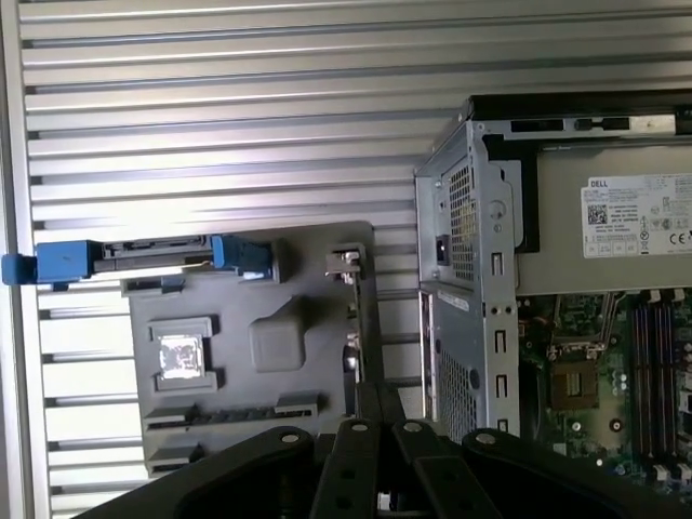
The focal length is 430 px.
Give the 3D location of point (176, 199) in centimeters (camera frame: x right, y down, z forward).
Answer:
(-15.0, -5.7, 37.6)

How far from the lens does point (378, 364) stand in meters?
0.38

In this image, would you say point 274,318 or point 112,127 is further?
point 112,127

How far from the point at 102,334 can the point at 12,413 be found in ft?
0.35

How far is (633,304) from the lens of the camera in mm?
366

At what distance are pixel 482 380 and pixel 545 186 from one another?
10.5 centimetres

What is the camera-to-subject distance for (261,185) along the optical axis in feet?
1.23

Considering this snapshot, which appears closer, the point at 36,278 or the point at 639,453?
the point at 36,278

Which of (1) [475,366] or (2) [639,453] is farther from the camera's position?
(2) [639,453]

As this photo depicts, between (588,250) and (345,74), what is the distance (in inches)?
10.02

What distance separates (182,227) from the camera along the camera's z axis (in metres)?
0.38

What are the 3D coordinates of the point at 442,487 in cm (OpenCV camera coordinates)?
(1.9, 4.3, 8.2)

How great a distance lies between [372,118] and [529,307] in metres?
0.21

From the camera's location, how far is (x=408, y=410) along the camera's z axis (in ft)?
1.25

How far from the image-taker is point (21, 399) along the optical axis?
37.8cm

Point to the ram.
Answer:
(356, 297)

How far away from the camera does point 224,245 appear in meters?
0.21

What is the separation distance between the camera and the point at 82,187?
14.79 inches
